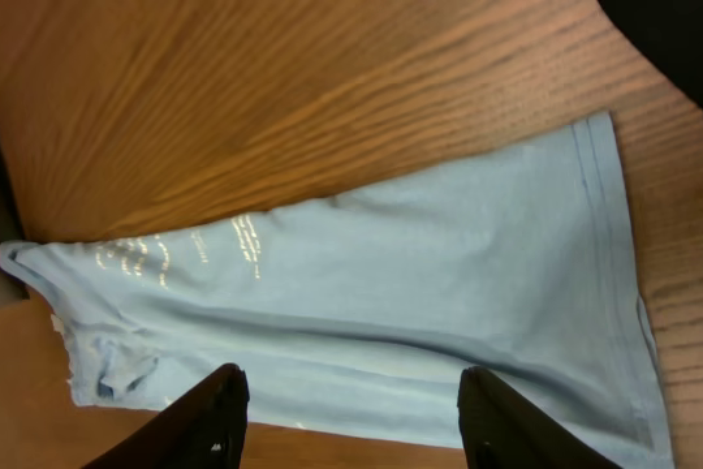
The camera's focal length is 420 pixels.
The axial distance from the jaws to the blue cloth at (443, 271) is 161 millimetres.
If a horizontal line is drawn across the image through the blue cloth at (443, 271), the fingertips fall below it.
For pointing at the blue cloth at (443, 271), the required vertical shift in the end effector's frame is down.
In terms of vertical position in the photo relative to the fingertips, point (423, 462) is further down.
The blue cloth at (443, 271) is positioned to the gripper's right.
